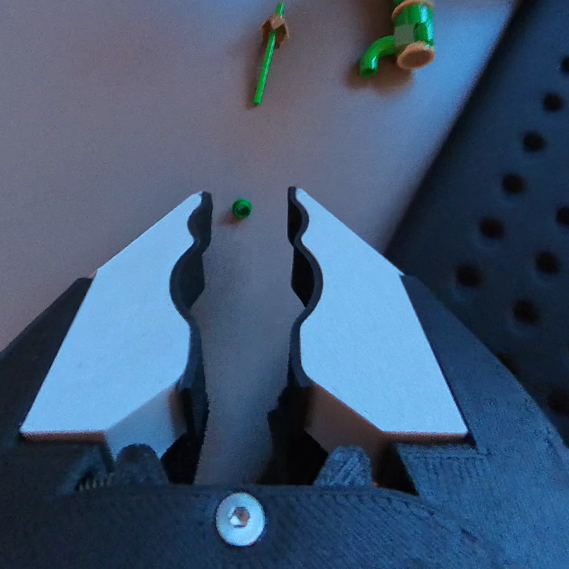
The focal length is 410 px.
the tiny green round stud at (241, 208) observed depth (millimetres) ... 165
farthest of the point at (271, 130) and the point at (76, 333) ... point at (271, 130)
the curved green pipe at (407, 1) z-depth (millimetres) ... 172
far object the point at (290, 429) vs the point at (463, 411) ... point at (290, 429)
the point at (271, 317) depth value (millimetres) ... 165
